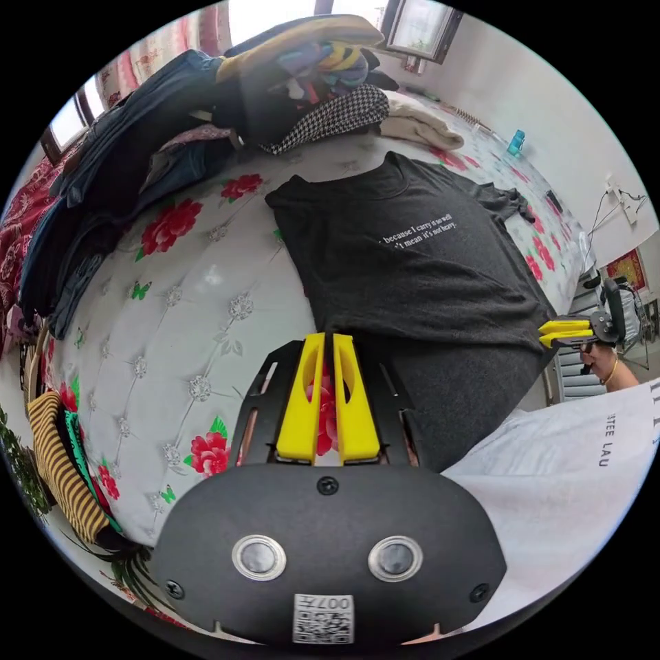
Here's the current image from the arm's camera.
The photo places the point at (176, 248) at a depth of 353 mm.
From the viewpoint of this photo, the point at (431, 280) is 357 mm away.
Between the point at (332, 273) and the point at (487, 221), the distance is 572 mm.
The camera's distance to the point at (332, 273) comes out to 343 mm.
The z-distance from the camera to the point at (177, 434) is 277 mm.
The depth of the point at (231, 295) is 338 mm.
